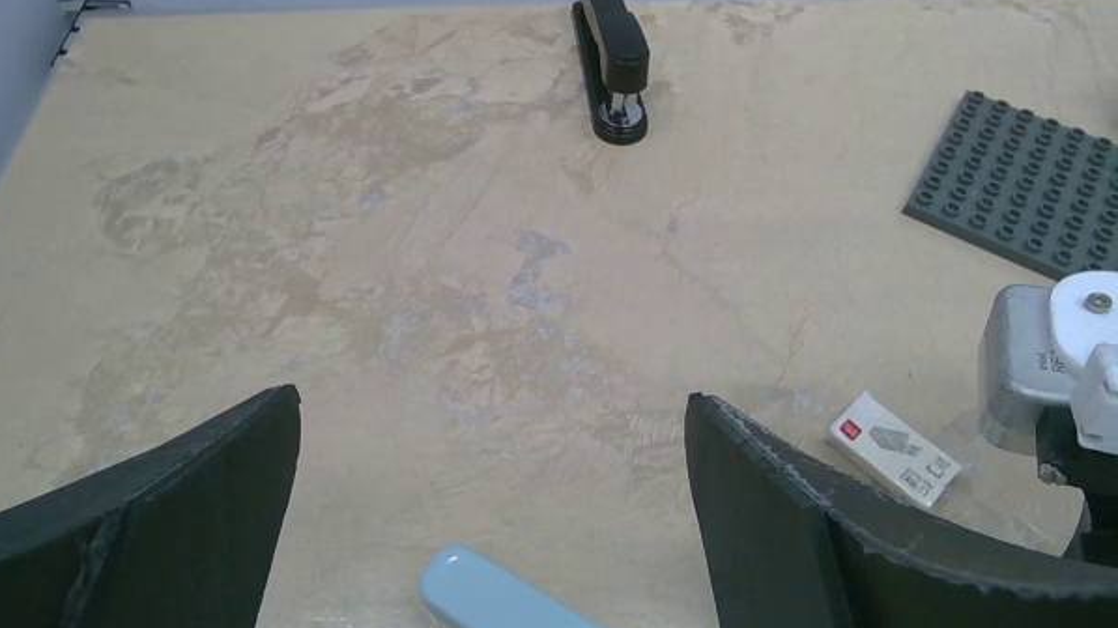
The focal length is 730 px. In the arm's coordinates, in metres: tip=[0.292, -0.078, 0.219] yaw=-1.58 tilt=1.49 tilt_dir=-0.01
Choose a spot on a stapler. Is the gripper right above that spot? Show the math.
Stapler: pixel (614, 49)
Spot straight below the gripper: (520, 610)
Error right in the picture ≈ 0.058 m
Error up in the picture ≈ 0.318 m
Picture right, in the arm's axes = (cos(yaw), sin(yaw)) = (cos(-1.58), sin(-1.58)) = (-0.009, -1.000)
Picture up, in the arm's axes = (-sin(yaw), cos(yaw)) = (1.000, -0.009)
Move = error right × picture right + error up × picture up = 0.058 × (-0.009, -1.000) + 0.318 × (1.000, -0.009) = (0.317, -0.061) m
Goal = tip + move = (0.292, -0.078) + (0.317, -0.061) = (0.609, -0.139) m
Length of the move = √(0.317² + (-0.061)²) = 0.323 m
Lined up (within 0.02 m)? 0.323 ≥ 0.02, so no
